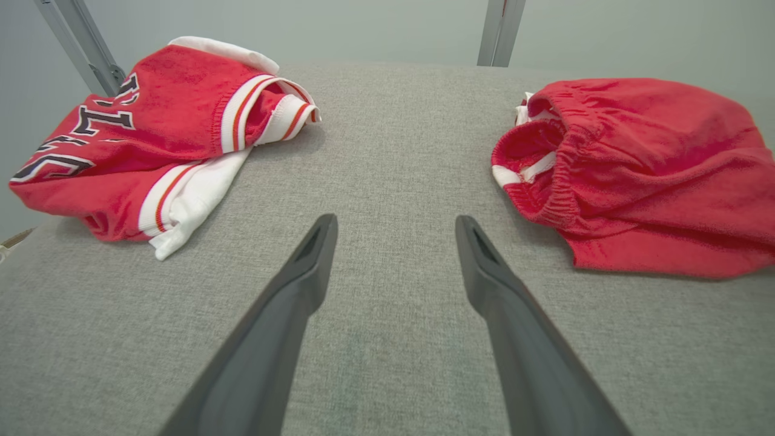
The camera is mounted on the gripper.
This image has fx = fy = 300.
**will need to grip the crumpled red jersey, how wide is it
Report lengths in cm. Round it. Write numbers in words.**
seventeen centimetres

